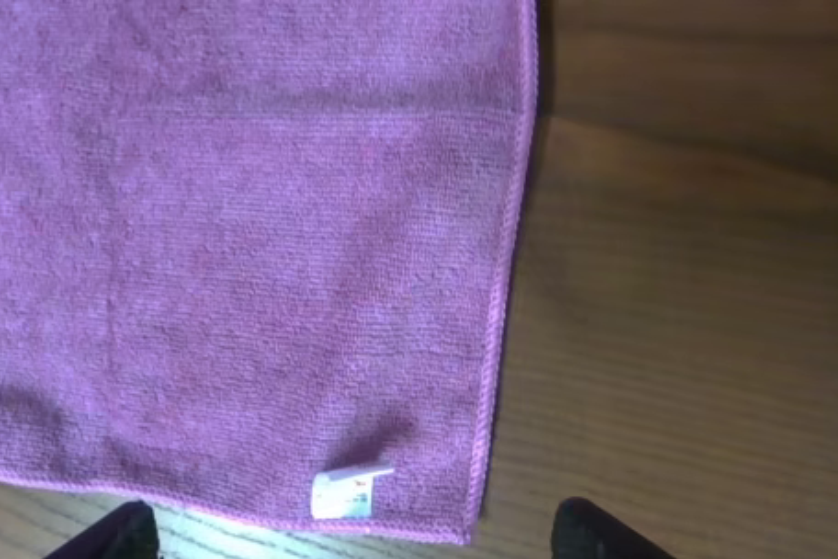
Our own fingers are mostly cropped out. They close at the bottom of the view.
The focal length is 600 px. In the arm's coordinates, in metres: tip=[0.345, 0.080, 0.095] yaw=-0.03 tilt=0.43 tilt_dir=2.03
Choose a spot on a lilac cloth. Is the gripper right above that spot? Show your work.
Lilac cloth: pixel (151, 210)
Where the gripper would land: (415, 418)
Error right in the image ~ -0.093 m
Error up in the image ~ 0.069 m
Image right, in the arm's axes = (cos(yaw), sin(yaw)) = (cos(-0.03), sin(-0.03)) = (1.000, -0.030)
Image up, in the arm's axes = (-sin(yaw), cos(yaw)) = (0.030, 1.000)
Move = error right * image right + error up * image up = -0.093 * (1.000, -0.030) + 0.069 * (0.030, 1.000) = (-0.091, 0.072) m
Target = tip + move = (0.345, 0.080) + (-0.091, 0.072) = (0.254, 0.152) m
Length of the move = sqrt((-0.091)**2 + 0.072**2) = 0.116 m
Lined up (within 0.02 m)? 0.116 >= 0.02, so no
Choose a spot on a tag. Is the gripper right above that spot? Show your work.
Tag: pixel (342, 488)
Where the gripper would land: (415, 418)
Error right in the image ~ -0.024 m
Error up in the image ~ -0.025 m
Image right, in the arm's axes = (cos(yaw), sin(yaw)) = (cos(-0.03), sin(-0.03)) = (1.000, -0.030)
Image up, in the arm's axes = (-sin(yaw), cos(yaw)) = (0.030, 1.000)
Move = error right * image right + error up * image up = -0.024 * (1.000, -0.030) + (-0.025) * (0.030, 1.000) = (-0.025, -0.024) m
Target = tip + move = (0.345, 0.080) + (-0.025, -0.024) = (0.320, 0.056) m
Length of the move = sqrt((-0.025)**2 + (-0.024)**2) = 0.035 m
Lined up (within 0.02 m)? 0.035 >= 0.02, so no
